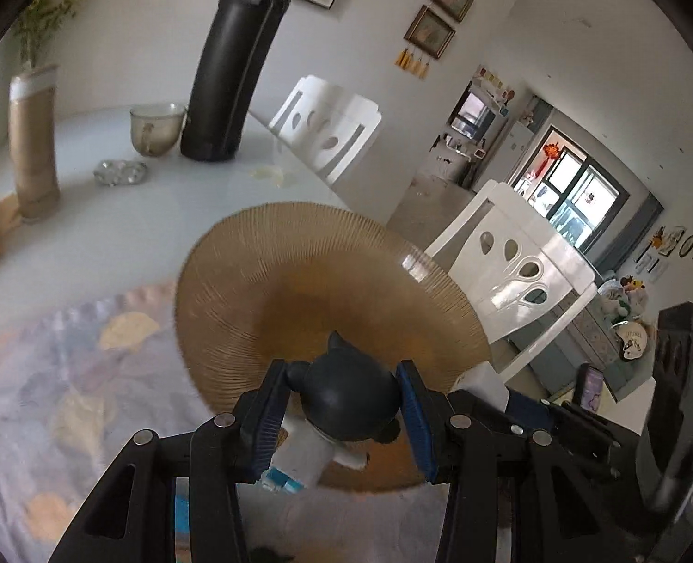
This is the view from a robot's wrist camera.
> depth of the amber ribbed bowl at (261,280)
25.0 centimeters
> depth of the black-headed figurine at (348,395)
8.9 centimeters
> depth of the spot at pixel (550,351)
151.5 centimeters
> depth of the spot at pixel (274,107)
83.1 centimeters
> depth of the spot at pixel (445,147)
362.0 centimeters
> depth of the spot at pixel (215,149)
40.0 centimeters
